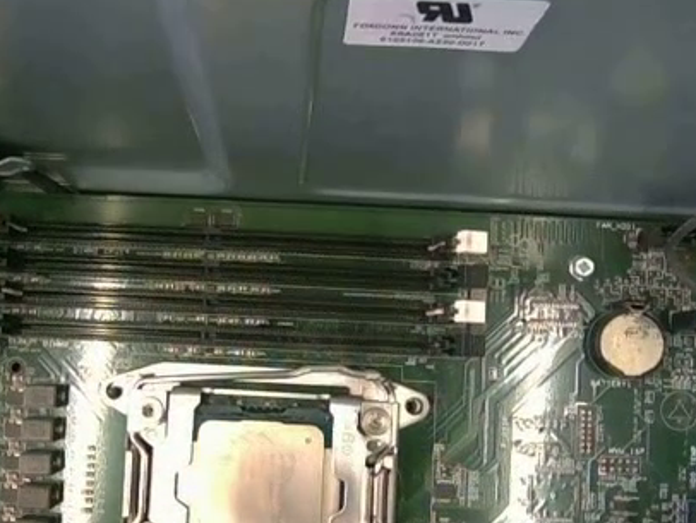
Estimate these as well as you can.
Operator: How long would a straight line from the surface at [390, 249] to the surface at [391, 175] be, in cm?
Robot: 2.8 cm
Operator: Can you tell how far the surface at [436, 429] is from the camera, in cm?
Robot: 21.3 cm
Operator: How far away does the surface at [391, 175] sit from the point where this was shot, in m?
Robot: 0.199 m
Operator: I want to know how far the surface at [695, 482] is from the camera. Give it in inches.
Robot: 8.6 in
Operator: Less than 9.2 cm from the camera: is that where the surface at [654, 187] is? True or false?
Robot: false
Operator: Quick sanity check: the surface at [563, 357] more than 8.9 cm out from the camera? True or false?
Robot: true
